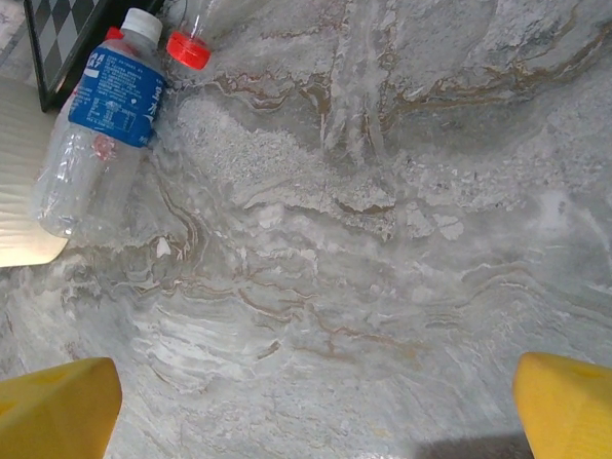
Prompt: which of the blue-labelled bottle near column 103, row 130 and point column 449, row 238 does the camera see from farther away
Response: the blue-labelled bottle near column 103, row 130

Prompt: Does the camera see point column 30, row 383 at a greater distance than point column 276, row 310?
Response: no

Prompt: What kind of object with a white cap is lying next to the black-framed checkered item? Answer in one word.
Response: Bottle

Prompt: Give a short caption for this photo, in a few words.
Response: Plastic bottles on a marbled grey surface

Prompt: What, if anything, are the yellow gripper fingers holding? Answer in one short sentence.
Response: The gripper fingers are apart and aren't holding anything.

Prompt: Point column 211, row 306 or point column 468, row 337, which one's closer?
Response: point column 468, row 337

